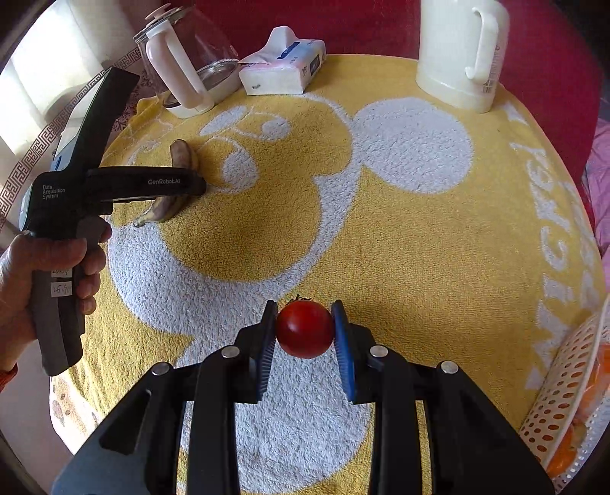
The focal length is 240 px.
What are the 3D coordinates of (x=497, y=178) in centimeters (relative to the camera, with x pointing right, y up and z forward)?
(19.5, 7.1, 16.5)

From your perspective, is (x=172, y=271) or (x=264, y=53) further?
(x=264, y=53)

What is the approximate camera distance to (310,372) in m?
0.14

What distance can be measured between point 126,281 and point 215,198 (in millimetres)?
133

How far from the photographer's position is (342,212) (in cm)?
18.1

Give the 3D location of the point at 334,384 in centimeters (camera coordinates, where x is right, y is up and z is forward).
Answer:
(2.0, -8.6, 13.1)

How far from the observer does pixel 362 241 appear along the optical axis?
0.17 metres

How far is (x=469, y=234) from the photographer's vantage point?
0.500ft

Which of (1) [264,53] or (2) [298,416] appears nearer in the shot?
(2) [298,416]

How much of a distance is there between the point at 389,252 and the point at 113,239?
0.31 meters

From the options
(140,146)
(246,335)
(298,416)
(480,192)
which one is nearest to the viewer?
(246,335)

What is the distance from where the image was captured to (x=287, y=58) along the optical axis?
0.24 meters

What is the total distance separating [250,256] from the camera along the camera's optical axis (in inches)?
7.09

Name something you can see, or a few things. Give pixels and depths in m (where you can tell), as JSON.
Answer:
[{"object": "white perforated basket", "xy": [564, 388]}, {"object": "red tomato", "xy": [305, 329], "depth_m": 0.100}]

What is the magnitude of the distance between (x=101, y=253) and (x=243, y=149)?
0.564ft

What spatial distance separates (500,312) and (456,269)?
52 millimetres

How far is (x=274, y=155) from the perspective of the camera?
21.8 cm

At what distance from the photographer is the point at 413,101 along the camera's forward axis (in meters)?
0.23
